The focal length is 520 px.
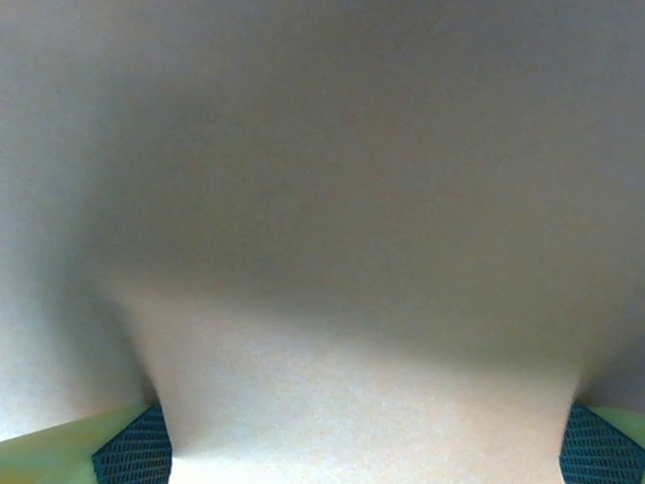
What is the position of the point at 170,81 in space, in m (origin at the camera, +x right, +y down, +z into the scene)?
(-0.019, -0.021, 0.067)

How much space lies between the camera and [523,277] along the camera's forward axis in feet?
0.248

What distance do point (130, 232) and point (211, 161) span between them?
0.017 m

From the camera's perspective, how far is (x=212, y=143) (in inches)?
2.78

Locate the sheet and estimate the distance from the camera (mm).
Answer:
[358,244], 75 mm

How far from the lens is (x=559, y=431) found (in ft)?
0.290

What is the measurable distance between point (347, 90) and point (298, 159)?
0.011m

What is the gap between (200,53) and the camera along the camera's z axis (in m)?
0.066

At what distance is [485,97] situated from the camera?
0.065 m

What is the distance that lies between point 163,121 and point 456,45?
0.039 metres

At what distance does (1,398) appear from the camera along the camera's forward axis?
94mm

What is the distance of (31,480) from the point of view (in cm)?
7.1

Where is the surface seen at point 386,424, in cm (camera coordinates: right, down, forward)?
(1.1, 3.2, 9.1)

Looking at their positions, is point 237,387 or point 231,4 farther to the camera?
point 237,387

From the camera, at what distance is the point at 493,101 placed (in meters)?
0.065

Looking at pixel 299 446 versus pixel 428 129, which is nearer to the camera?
pixel 428 129

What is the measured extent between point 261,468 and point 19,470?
0.133 ft
